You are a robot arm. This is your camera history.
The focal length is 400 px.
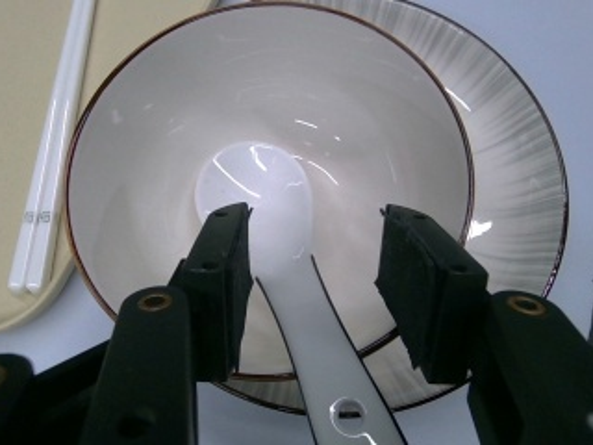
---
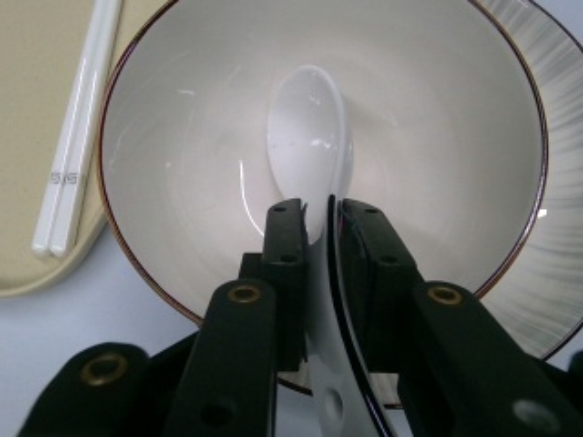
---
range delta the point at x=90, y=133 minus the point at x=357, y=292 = 107 millimetres.
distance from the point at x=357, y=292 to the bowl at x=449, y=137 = 122 millimetres.
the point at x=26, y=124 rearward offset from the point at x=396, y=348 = 113 millimetres.
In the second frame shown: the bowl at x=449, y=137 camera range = 178 millimetres.
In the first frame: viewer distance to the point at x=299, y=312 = 115 millimetres.
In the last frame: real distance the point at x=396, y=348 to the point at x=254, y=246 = 102 millimetres.
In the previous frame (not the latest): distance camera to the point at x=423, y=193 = 180 millimetres.
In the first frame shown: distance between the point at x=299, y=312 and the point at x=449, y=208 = 87 millimetres.
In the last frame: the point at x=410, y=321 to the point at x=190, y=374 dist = 39 millimetres.
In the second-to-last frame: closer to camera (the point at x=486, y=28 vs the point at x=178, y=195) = The point at x=178, y=195.
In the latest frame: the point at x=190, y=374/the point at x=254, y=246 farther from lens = The point at x=254, y=246.
